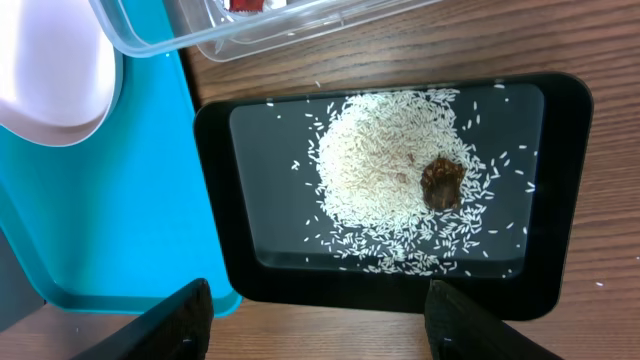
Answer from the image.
Q1. Which one is closer to the lens, the surface at (365, 302) or the surface at (624, 33), in this image?
A1. The surface at (624, 33)

Q2. Judge whether the surface at (343, 156) lies more than 41 cm away from the camera.
A2. No

Q3. What's the z-distance of the surface at (236, 55) from the camera? In cm, please.
A3. 26.2 cm

Q4. Can you tell how far the surface at (480, 54) is from the camera? In cm, please.
A4. 22.8 cm

Q5. How far off is the surface at (456, 52) from whoever took this picture? In cm, please.
A5. 23.1 cm

Q6. In this picture, how far from the camera is the surface at (378, 331)? In cm, please.
A6. 33.6 cm

